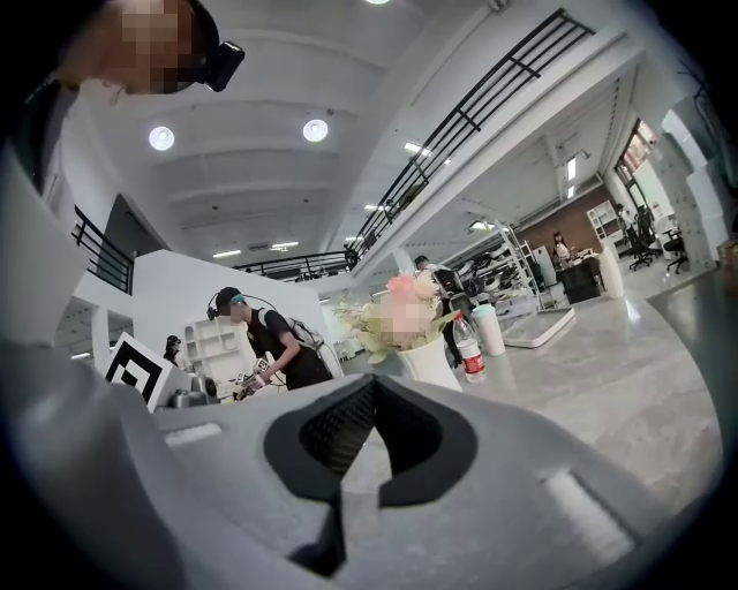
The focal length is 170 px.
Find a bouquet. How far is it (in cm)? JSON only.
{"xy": [406, 320], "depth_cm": 23.0}
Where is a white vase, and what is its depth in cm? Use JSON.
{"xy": [423, 363], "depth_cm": 23.7}
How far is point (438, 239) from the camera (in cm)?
474.3
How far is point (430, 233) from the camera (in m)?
4.010
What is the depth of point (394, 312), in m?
0.238
